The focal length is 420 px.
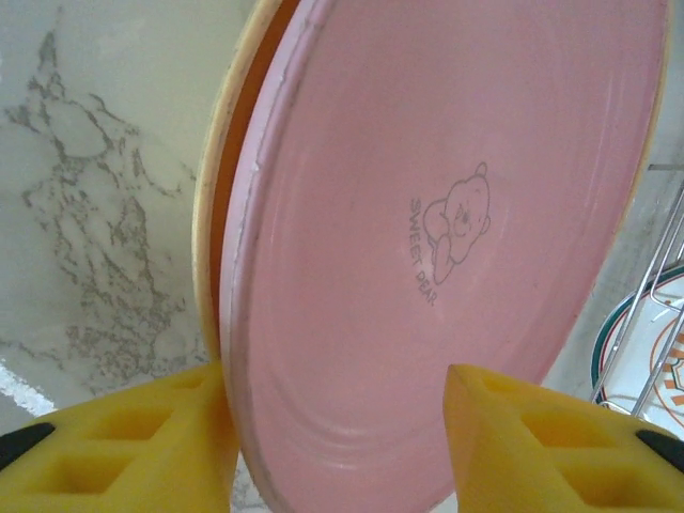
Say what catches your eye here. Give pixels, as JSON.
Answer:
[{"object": "orange plate", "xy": [219, 214]}]

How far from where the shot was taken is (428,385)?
0.519 ft

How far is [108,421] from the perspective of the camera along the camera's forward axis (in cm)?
6.8

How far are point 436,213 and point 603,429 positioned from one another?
0.082m

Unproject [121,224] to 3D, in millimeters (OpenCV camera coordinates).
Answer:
(-51, -7, 98)

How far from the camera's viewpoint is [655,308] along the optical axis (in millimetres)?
263

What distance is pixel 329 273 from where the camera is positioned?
110 mm

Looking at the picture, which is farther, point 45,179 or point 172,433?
point 45,179

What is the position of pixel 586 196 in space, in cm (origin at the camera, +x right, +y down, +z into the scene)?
(10.7, -2.5, 18.0)

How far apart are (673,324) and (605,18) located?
0.695 feet

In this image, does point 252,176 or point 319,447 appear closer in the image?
point 252,176

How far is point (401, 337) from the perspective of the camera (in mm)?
143

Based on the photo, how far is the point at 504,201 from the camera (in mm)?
156

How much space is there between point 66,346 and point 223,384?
0.049m

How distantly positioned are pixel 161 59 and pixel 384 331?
0.098 meters

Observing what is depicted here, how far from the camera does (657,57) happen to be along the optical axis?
0.522ft

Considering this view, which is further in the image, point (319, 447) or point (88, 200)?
point (319, 447)

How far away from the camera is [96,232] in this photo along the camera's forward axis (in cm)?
9.5
